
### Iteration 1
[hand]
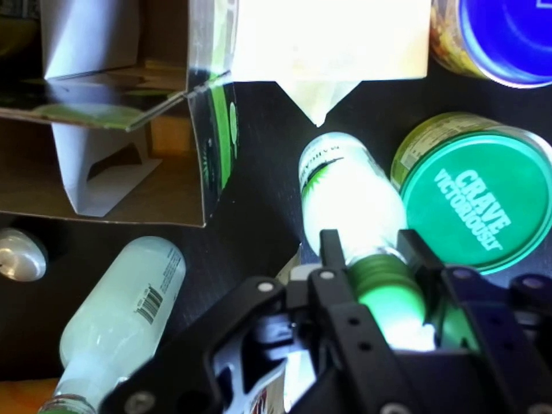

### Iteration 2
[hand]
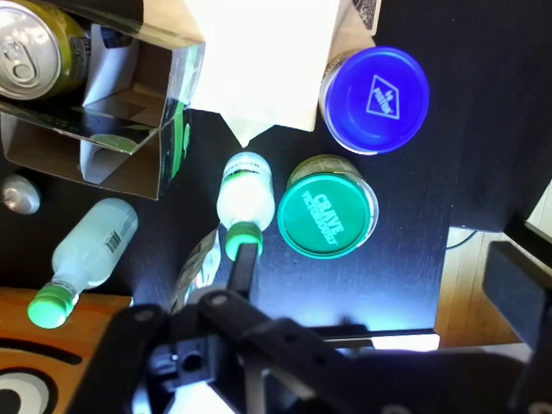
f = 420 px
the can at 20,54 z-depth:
260 millimeters
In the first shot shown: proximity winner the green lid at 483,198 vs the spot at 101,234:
The green lid at 483,198
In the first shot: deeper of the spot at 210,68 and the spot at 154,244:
The spot at 154,244
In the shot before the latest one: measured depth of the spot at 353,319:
97 millimeters
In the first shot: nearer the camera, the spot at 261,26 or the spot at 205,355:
The spot at 205,355
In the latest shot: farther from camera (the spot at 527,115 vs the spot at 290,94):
The spot at 527,115
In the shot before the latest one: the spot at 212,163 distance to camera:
203 millimeters
